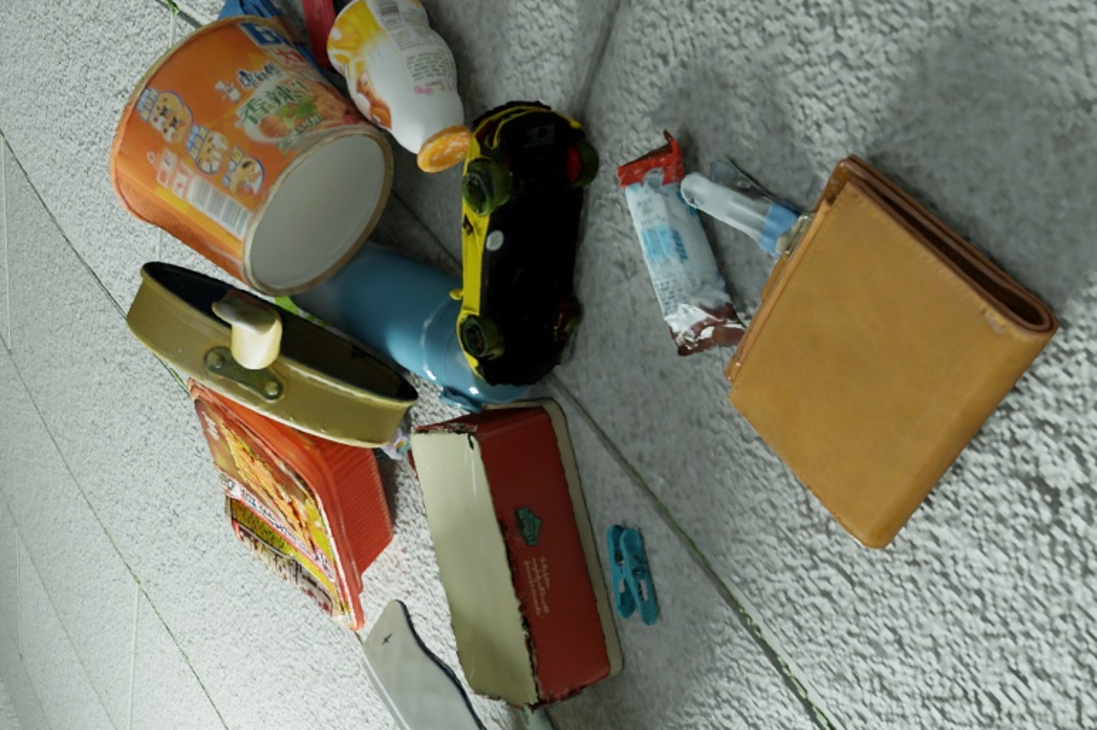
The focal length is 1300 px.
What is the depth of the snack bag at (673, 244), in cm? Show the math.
Edge pixels: (646, 153), (716, 347)
Physical size parallel to the image plane ≈ 9.7 cm
Size in the image = √((716 − 646)² + (347 − 153)²) = 206 px
Distance = focal length × physical size ÷ size in the image = 1300 × 9.7 ÷ 206 = 61.2 cm
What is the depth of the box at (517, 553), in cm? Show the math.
Edge pixels: (483, 409), (557, 702)
Physical size parallel to the image plane ≈ 17.7 cm
Size in the image = √((557 − 483)² + (702 − 409)²) = 302 px
Distance = focal length × physical size ÷ size in the image = 1300 × 17.7 ÷ 302 = 76.2 cm
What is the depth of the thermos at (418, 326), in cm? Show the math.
Edge pixels: (333, 274), (529, 390)
Physical size parallel to the image plane ≈ 14.1 cm
Size in the image = √((529 − 333)² + (390 − 274)²) = 228 px
Distance = focal length × physical size ÷ size in the image = 1300 × 14.1 ÷ 228 = 80.4 cm
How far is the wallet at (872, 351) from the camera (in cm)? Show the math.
Edge pixels: (959, 234), (779, 458)
Physical size parallel to the image plane ≈ 11.6 cm
Size in the image = √((959 − 779)² + (458 − 234)²) = 287 px
Distance = focal length × physical size ÷ size in the image = 1300 × 11.6 ÷ 287 = 52.5 cm
